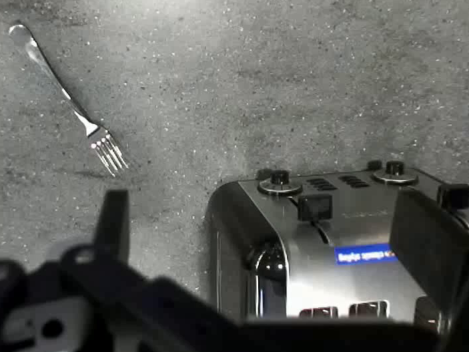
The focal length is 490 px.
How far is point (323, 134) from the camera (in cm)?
59.9
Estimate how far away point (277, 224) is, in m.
0.47
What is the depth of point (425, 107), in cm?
60.7
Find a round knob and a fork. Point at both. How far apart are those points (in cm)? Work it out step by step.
Round knob: pixel (393, 165), depth ≈ 56.4 cm
Fork: pixel (102, 143), depth ≈ 57.0 cm
Offset in the image plane ≈ 33.6 cm
Depth offset = 57.0 - 56.4 = 0.6 cm
Total distance = √(offset in the image plane² + depth offset²) = √(33.6² + 0.6²) = 33.6 cm
